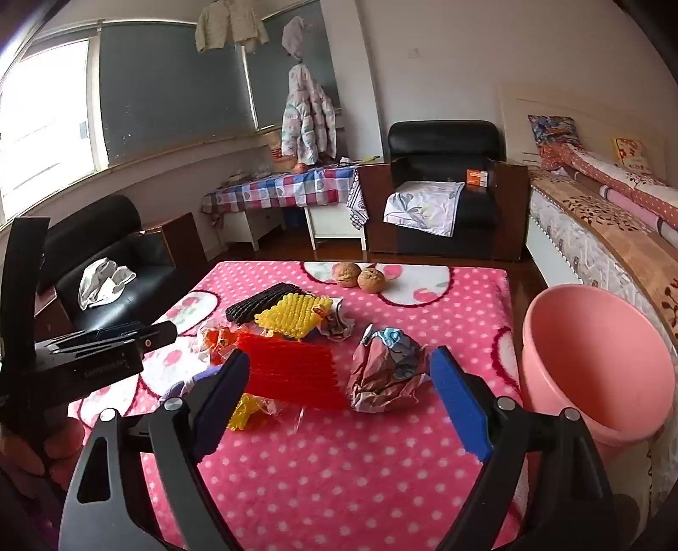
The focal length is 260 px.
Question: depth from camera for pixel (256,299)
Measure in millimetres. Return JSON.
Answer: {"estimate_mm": 317}

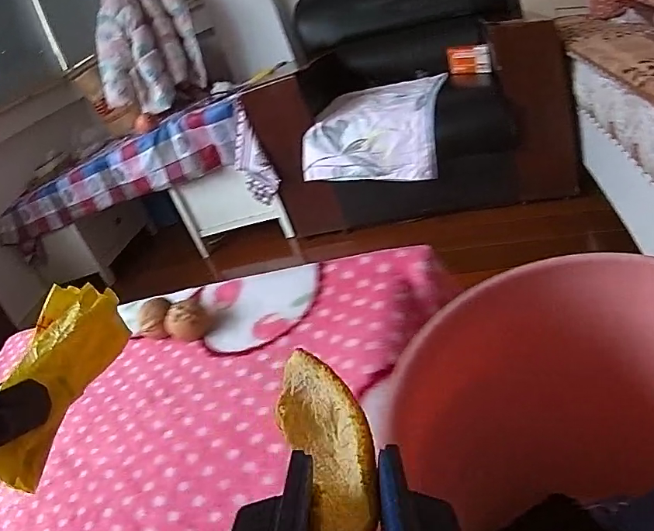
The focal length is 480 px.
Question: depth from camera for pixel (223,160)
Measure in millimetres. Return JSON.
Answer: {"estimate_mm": 1498}

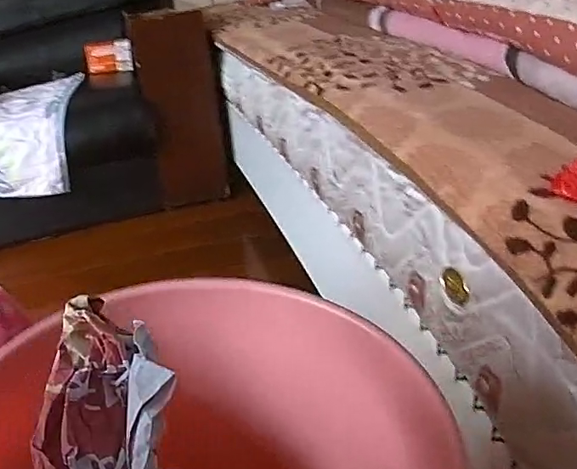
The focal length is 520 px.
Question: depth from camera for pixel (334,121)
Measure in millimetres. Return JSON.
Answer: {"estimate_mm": 716}

